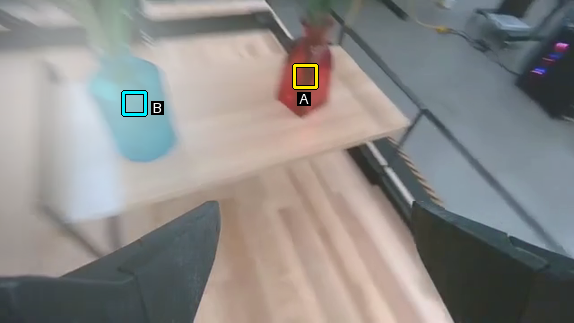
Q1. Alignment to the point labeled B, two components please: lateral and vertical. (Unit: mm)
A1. left by 146 mm, up by 15 mm

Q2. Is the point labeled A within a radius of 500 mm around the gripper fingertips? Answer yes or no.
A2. yes

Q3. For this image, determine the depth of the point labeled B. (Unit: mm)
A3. 248 mm

